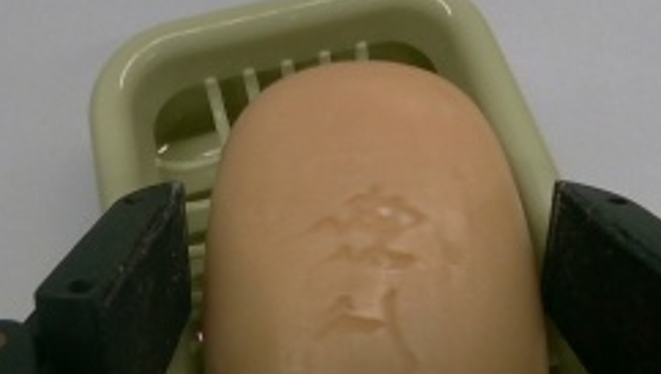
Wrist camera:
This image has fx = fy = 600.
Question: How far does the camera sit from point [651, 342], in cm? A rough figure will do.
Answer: 7 cm

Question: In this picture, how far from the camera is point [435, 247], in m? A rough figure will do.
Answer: 0.08 m

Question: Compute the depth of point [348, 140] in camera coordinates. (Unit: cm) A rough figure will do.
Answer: 9 cm

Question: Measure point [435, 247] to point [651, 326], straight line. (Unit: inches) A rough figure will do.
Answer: 1 in

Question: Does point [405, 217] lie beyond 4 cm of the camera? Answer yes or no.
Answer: yes

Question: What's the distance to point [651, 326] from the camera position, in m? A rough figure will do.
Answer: 0.07 m

